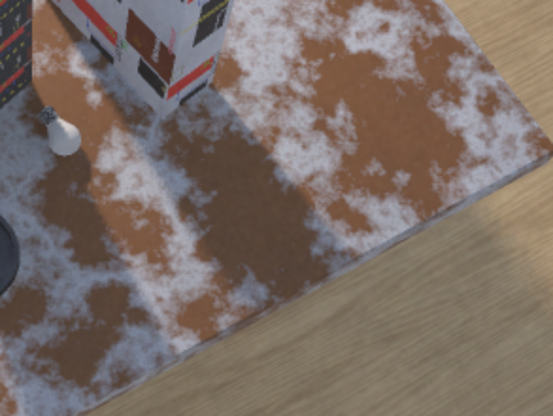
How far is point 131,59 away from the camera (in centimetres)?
106.2

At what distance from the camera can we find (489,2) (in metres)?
2.240

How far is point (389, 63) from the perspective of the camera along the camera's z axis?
1.147 m

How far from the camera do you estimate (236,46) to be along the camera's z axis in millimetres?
1128
